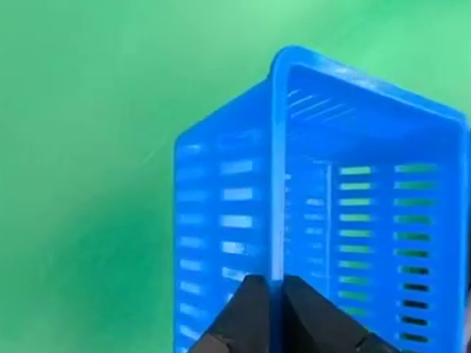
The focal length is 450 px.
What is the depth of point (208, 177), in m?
0.142
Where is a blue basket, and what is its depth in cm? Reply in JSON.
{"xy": [322, 166], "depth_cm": 19.9}
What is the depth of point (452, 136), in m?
0.162
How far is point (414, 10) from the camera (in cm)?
38.6
